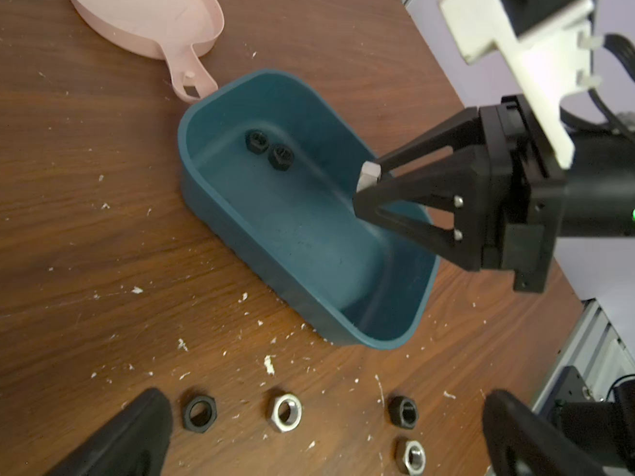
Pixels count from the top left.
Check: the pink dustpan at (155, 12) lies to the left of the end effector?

Yes.

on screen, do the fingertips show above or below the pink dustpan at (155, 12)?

Below.

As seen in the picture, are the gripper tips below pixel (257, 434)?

No.

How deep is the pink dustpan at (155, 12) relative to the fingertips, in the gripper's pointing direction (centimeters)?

33.9 cm.

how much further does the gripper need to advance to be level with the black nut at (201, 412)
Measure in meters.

0.081 m.

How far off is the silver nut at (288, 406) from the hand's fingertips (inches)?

7.5 in.

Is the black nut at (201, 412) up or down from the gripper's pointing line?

Down.

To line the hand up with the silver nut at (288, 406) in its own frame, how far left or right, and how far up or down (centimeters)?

Left by 2.7 cm; down by 15.7 cm.

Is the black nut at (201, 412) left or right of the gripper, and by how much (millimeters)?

Left by 84 mm.

